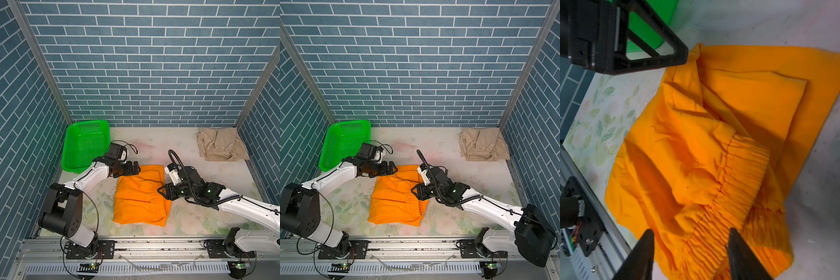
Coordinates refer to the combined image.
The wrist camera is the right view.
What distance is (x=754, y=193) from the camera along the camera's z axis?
0.15 m

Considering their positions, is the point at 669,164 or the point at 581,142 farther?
the point at 581,142

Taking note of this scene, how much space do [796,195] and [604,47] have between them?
23.5cm

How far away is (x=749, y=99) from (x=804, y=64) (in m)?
0.07

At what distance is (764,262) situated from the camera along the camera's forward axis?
14.7 centimetres

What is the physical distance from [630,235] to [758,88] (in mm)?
311

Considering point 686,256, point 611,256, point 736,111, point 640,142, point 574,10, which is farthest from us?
point 611,256

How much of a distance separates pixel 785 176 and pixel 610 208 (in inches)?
9.72

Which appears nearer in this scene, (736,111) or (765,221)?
(765,221)

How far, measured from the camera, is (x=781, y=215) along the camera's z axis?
158 millimetres

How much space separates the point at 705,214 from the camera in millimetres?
157

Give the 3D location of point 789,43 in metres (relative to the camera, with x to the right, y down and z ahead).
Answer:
(0.125, -0.127, 0.237)

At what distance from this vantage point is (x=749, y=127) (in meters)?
0.22

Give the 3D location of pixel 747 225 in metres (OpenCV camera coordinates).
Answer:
(0.044, 0.075, 0.151)

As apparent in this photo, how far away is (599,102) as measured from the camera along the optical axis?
0.43 m

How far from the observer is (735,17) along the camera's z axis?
0.29m

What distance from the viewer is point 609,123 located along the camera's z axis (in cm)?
38.7
